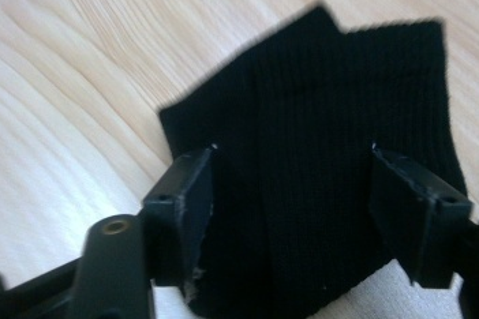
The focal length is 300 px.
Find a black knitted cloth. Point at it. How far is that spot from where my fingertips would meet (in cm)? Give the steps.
Where the fingertips would meet: at (284, 175), depth ≈ 11.2 cm
Black knitted cloth: at (322, 93), depth ≈ 9.6 cm
Ahead = object depth - fingertip depth = 9.6 - 11.2 = -1.6 cm
Right of the fingertips ≈ 1.1 cm
Down from the fingertips ≈ -2.7 cm
Distance = √(ahead² + right² + down²) = √((-1.6)² + 1.1² + (-2.7)²) = 3.3 cm
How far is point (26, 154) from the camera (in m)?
0.113
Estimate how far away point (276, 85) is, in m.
0.097
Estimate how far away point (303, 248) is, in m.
0.087
